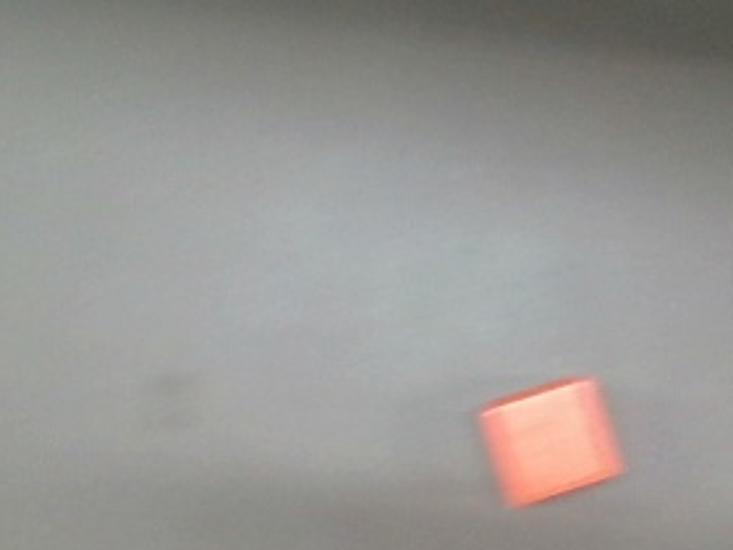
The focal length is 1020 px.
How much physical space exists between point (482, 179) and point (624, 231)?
7.8cm

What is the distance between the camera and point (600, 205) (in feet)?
1.719

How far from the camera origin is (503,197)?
52.8cm

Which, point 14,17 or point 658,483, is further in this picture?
point 14,17

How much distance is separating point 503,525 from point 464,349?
0.307 ft

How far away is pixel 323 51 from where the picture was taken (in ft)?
1.776

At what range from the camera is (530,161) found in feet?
1.735

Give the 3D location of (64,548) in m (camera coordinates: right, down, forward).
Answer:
(-0.156, 0.143, 0.533)

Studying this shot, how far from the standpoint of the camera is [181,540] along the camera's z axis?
528 mm

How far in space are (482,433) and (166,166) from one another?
8.44 inches

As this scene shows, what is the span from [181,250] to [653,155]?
0.249m

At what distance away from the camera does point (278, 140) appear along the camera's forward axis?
54.1 cm

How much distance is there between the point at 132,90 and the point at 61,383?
0.156m

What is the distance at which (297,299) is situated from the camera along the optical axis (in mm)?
534

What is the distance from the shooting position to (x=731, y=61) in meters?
0.524

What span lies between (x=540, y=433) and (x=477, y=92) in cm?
18.0

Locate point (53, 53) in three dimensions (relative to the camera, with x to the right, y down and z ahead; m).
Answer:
(-0.159, -0.112, 0.552)

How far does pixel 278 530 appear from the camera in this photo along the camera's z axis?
525 millimetres

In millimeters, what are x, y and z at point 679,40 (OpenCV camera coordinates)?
(163, -122, 527)
